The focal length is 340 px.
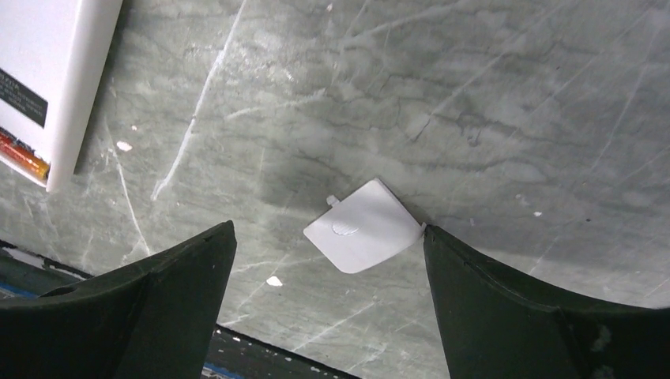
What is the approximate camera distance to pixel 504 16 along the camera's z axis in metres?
0.100

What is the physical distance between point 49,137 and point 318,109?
0.400ft

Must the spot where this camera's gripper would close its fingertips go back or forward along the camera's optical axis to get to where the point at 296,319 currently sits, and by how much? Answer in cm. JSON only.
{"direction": "forward", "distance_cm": 6.9}

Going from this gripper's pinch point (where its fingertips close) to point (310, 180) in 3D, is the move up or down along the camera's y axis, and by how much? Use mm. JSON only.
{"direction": "up", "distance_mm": 22}

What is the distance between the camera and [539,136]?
0.116 meters

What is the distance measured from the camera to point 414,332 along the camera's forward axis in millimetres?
196

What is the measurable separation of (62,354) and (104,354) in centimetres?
1.1

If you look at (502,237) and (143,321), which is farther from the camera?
(502,237)

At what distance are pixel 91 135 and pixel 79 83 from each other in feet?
0.148

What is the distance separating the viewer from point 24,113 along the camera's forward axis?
14.5cm

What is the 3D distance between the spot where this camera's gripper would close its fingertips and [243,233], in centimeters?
5.7

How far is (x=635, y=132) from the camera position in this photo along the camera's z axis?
0.109 m

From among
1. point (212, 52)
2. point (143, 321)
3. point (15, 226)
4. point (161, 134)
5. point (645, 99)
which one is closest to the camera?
point (143, 321)

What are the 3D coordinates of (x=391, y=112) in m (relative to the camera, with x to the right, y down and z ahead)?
(0.018, -0.027, 0.125)

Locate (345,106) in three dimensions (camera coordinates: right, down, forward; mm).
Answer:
(2, -30, 128)

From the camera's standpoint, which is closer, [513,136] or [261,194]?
[513,136]

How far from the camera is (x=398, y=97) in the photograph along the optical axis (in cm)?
12.1

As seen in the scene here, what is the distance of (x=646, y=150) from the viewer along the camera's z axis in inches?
4.36

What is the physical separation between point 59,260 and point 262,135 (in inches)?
8.67

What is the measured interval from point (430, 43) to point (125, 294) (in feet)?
0.355

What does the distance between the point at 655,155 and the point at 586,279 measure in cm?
6.1

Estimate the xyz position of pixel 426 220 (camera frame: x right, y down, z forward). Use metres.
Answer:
(0.037, 0.014, 0.148)

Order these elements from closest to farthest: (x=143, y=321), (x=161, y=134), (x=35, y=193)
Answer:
(x=143, y=321) < (x=161, y=134) < (x=35, y=193)

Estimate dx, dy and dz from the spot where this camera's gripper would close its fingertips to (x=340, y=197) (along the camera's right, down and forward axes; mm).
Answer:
(6, -14, 4)

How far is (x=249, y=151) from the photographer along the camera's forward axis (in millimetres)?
150

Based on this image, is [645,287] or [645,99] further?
[645,287]

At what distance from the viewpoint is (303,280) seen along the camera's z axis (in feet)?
0.634
